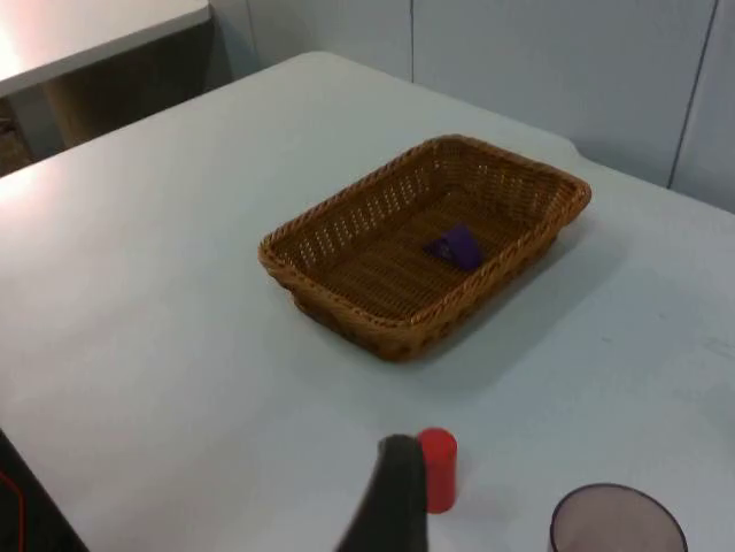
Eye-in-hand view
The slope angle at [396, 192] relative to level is 76°.
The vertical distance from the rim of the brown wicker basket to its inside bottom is 58 millimetres.
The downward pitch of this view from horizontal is 39°.
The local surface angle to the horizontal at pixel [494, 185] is 75°.
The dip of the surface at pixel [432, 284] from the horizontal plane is 0°.
